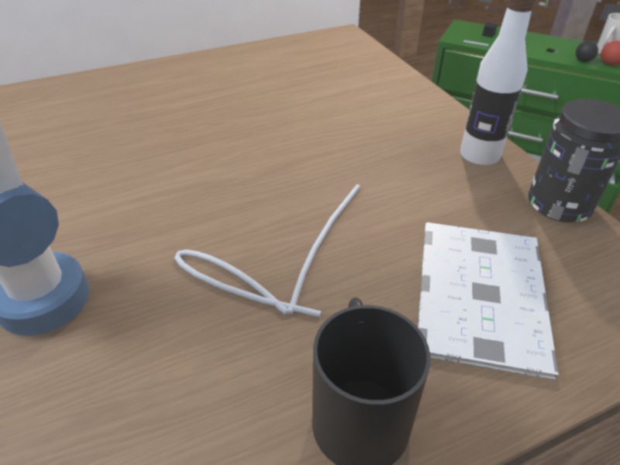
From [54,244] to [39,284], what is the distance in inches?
5.07

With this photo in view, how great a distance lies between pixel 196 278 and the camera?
23.46 inches

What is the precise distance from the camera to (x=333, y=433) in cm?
40.8

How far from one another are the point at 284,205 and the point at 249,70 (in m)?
0.41

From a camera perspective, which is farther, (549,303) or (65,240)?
(65,240)

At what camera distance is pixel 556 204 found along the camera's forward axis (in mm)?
653

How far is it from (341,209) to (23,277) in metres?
0.37

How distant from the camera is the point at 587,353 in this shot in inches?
20.61

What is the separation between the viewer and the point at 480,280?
58.3 cm

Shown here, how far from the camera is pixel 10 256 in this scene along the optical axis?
468mm

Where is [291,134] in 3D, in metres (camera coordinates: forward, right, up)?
(0.822, -0.030, 0.155)

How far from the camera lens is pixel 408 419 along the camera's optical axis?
0.40 meters

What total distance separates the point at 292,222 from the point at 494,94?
0.32 m

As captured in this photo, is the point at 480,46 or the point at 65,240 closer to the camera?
the point at 65,240

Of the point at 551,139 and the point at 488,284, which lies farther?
the point at 551,139

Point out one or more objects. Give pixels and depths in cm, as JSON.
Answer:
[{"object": "bottle", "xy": [497, 88], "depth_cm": 68.4}]

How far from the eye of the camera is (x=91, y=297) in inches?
22.60

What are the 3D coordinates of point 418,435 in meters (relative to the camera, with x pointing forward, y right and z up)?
(0.460, 0.096, -0.180)
